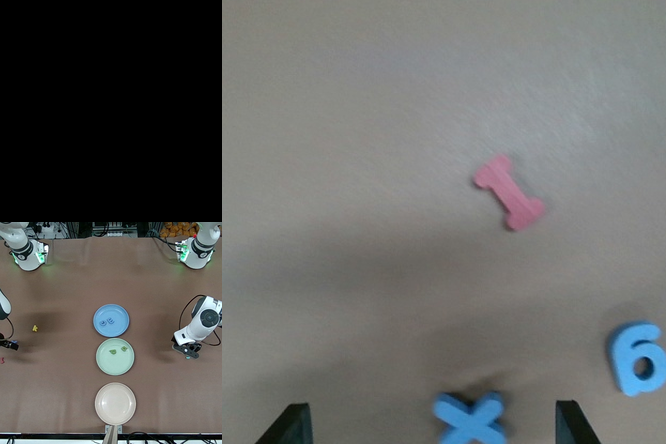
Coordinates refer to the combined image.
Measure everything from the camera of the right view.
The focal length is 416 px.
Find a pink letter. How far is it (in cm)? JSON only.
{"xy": [510, 193], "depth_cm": 18.0}
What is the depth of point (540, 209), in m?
0.180
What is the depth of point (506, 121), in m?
0.182
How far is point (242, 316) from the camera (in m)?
0.193
